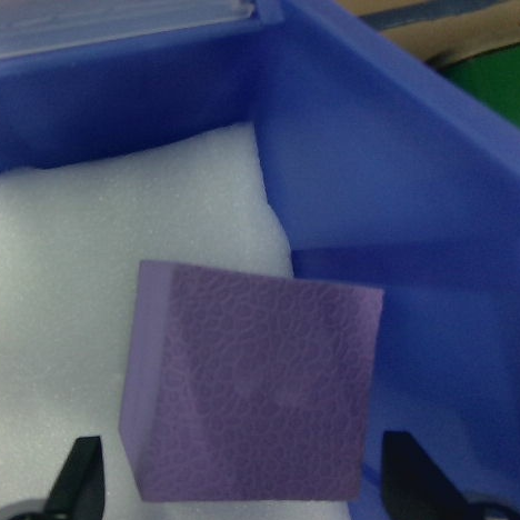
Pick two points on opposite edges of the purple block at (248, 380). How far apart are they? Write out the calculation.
Actual size ≈ 5.9 cm
Endpoints: (234, 500), (261, 275)
Apparent size = sqrt((261 - 234)^2 + (500 - 275)^2) = 227 px
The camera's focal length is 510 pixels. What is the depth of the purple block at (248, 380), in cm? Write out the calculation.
Distance = focal length * actual size / apparent size = 510 * 5.9 / 227 = 13.3 cm
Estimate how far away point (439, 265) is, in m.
0.125
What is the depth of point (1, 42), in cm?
14.3
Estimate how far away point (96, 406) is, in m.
0.184
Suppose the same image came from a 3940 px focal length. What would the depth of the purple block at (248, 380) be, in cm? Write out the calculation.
Distance = focal length * actual size / apparent size = 3940 * 5.9 / 227 = 102.4 cm
